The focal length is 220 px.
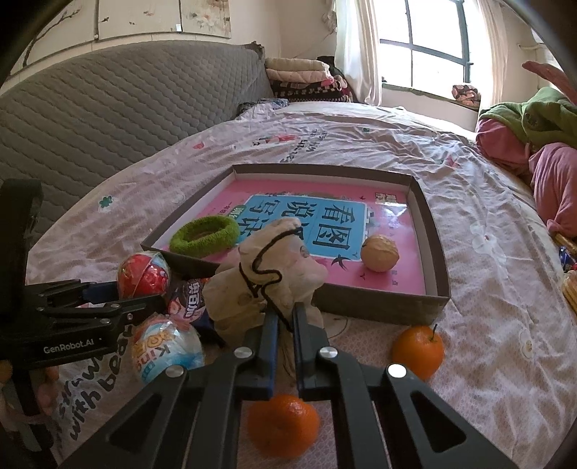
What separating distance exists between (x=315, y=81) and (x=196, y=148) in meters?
1.441

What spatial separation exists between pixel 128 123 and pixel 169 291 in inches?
31.46

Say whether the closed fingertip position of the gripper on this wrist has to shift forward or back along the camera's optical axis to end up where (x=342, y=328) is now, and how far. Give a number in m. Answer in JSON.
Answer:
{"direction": "forward", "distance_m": 0.028}

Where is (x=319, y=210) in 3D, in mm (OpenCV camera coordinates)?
(43, -54, 279)

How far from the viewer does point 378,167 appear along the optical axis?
0.385 m

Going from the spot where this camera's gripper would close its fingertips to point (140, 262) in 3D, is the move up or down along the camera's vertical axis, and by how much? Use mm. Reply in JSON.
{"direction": "up", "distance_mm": 28}

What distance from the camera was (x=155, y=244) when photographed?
237 millimetres

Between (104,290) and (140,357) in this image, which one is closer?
(140,357)

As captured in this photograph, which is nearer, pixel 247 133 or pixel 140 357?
pixel 140 357

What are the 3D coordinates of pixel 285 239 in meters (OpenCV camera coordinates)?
(-0.001, -0.007, 0.123)

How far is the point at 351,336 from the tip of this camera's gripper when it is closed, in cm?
5.8

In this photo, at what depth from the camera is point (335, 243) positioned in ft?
0.750

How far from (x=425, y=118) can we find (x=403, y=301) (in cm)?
143.1

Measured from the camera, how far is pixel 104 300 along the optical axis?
154 mm

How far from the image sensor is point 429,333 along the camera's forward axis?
0.122 metres

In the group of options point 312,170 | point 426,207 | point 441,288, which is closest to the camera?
point 441,288

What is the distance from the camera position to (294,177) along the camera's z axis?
34.8 cm

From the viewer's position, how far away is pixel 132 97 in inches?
20.91

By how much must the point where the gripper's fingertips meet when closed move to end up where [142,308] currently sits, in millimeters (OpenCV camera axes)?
(-110, 6, 10)

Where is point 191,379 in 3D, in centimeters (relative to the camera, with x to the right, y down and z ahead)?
(-3.4, 4.5, 6.4)

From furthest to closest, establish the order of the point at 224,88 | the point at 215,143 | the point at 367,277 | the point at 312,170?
the point at 224,88 → the point at 215,143 → the point at 312,170 → the point at 367,277

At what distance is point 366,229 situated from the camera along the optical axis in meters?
0.241

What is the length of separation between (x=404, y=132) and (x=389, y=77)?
268.1 cm

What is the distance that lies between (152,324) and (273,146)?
0.483 metres

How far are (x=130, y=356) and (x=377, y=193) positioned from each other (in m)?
0.360

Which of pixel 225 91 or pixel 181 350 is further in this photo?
pixel 225 91

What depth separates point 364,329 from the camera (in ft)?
0.508
